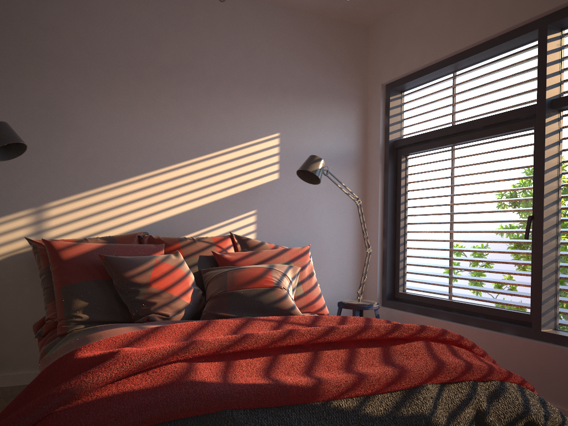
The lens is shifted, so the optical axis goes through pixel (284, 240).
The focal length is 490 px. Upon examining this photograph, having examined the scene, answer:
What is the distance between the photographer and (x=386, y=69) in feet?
13.8

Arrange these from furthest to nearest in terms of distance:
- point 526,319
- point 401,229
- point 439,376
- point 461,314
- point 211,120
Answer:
point 401,229, point 211,120, point 461,314, point 526,319, point 439,376

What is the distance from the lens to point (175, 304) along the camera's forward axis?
2771 mm

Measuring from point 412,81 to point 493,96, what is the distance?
2.56ft

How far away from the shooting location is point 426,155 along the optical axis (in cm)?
400

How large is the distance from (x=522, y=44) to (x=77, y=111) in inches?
119

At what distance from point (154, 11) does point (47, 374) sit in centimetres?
279

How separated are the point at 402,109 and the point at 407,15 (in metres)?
0.75

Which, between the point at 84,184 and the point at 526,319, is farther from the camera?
the point at 84,184

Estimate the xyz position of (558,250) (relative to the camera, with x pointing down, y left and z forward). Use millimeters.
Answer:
(63, -1660, 2967)

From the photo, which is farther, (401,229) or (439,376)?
(401,229)

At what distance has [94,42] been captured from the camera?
11.2ft

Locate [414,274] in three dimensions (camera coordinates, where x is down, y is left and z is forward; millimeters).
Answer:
(292, -1095, 4117)

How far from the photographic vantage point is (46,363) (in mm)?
2318

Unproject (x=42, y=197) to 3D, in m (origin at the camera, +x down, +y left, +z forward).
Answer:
(-0.29, 1.62, 3.29)

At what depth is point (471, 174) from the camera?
358 centimetres

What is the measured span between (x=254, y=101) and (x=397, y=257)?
178 centimetres

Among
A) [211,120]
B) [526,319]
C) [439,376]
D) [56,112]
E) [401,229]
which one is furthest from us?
[401,229]

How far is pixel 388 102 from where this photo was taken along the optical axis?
426 centimetres

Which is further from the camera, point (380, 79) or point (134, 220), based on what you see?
point (380, 79)

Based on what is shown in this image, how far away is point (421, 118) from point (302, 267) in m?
1.69

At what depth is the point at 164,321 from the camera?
2597 mm

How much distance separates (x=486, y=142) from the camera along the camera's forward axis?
11.4ft
